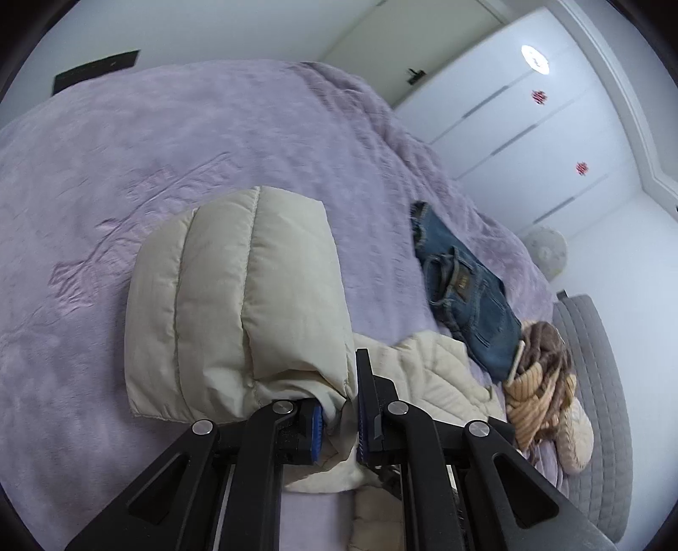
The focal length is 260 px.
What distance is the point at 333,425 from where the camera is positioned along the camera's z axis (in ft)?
0.297

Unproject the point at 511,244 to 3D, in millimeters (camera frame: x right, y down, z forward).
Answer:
(649, -171, 834)

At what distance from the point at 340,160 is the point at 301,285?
438mm

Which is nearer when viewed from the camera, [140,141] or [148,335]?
[148,335]

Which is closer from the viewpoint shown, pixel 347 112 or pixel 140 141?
pixel 140 141

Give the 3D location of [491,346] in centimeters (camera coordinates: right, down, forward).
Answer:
(35.3, 13.5, 53.3)

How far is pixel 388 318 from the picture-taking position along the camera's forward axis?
342 mm

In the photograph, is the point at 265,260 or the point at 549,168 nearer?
the point at 265,260

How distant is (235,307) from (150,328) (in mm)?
52

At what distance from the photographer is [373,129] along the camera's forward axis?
68.6 cm

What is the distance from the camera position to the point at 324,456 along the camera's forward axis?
9.6 centimetres

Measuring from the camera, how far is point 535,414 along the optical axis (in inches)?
19.62

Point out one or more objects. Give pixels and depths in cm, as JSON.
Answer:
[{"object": "lilac blanket", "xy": [190, 140], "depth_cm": 23.0}, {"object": "knitted brown-and-tan garment", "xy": [542, 373], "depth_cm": 54.7}]

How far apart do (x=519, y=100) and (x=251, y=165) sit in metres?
2.167

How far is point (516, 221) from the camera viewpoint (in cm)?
191.1

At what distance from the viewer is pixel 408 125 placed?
5.762 ft

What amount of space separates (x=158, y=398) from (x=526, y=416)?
77.5 centimetres

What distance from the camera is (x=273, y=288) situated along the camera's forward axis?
0.097 m
